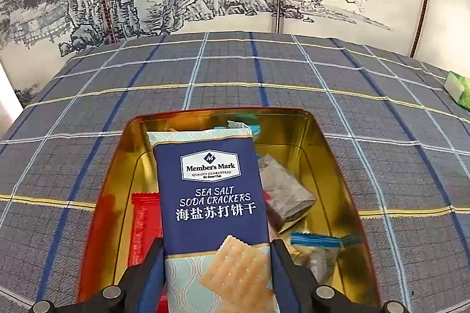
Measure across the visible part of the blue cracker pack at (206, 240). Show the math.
True span: about 4.7 cm
Endpoints: (164, 245), (268, 234)
Span in the image = sqrt((268 - 164)^2 + (245 - 234)^2) = 105 px
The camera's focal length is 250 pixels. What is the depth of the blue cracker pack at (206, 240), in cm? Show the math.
Distance from the camera = focal length * true span / span in the image = 250 * 4.7 / 105 = 11.2 cm
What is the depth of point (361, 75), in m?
0.378
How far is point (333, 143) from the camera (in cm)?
26.1
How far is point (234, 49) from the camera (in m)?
0.440
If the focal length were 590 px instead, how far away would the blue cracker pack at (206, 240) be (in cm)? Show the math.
Distance from the camera = focal length * true span / span in the image = 590 * 4.7 / 105 = 26.4 cm
